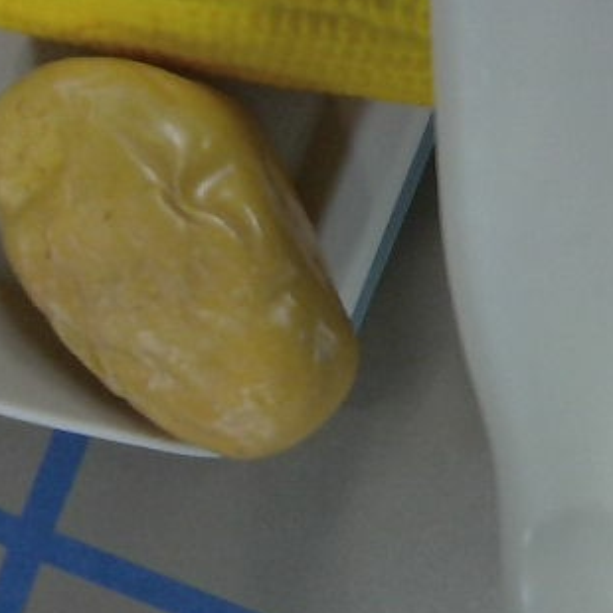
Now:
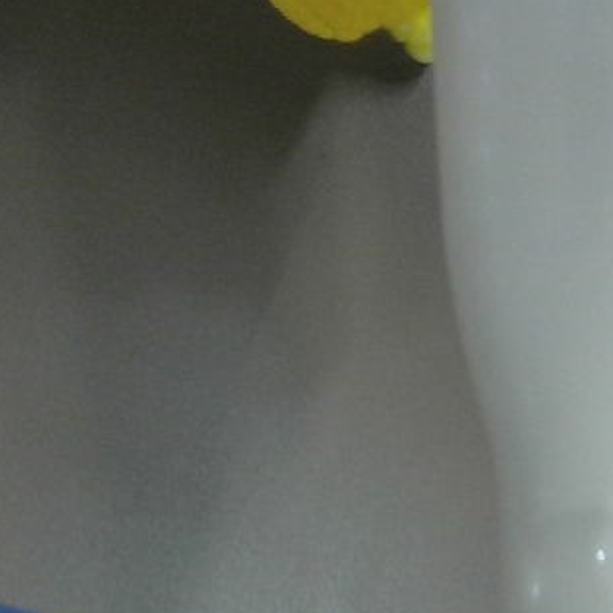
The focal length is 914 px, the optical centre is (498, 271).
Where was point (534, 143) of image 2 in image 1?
moved
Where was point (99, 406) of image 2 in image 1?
hidden
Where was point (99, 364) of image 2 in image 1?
hidden
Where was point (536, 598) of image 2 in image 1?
moved
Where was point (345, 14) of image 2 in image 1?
moved
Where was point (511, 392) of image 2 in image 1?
moved
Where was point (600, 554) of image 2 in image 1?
moved
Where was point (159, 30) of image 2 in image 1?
out of view
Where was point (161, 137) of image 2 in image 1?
out of view
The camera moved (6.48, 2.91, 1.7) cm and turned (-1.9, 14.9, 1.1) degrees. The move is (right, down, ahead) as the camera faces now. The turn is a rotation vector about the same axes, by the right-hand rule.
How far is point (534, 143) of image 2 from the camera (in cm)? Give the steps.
Same point in image 1: it moved, so can't triangulate
Estimated depth ≈ 10.3 cm
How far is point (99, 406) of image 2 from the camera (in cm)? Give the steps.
Same point in image 1: hidden, so can't triangulate
Estimated depth ≈ 24.0 cm
